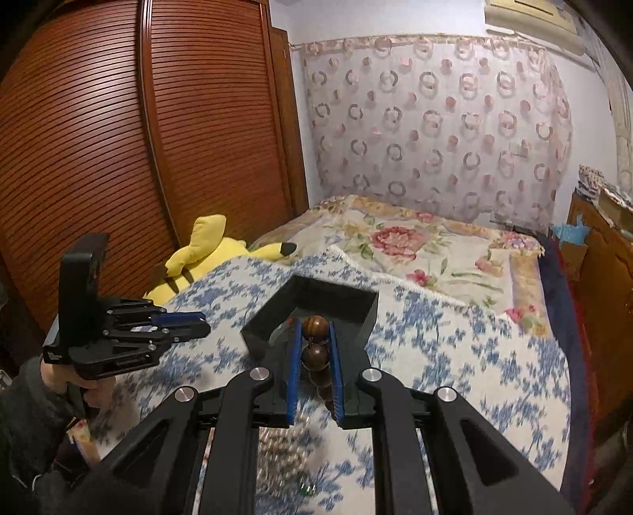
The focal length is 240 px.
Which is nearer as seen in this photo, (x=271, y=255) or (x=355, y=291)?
(x=355, y=291)

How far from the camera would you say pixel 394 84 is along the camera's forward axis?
145.3 centimetres

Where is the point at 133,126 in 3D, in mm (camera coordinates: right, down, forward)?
(-655, -511, 583)

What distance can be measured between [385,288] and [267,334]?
55.2 cm

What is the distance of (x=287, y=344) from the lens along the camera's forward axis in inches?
3.89

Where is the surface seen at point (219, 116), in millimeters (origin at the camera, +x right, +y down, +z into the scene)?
(-415, -656, 854)

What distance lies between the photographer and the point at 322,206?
1418 mm

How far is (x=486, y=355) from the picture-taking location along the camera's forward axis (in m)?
0.248

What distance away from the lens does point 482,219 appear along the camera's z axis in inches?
65.19

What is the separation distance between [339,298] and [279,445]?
20.7 cm

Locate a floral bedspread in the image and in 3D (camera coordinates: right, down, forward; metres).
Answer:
(415, 253), at (0.434, -0.059, 0.985)

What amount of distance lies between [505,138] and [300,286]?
194.3 centimetres

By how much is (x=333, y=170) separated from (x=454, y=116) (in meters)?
1.227

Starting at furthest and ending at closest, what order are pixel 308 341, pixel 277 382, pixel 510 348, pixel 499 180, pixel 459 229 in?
pixel 499 180, pixel 459 229, pixel 510 348, pixel 308 341, pixel 277 382

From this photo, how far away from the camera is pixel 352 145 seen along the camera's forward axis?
6.396ft

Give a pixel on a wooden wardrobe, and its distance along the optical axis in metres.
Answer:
[118,158], 0.579 metres

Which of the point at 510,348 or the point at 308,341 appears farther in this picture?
the point at 510,348

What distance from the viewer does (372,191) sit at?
2.095 meters

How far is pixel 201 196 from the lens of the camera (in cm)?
91.0

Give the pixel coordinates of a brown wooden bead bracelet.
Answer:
(315, 327)

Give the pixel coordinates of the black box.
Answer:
[367,312]
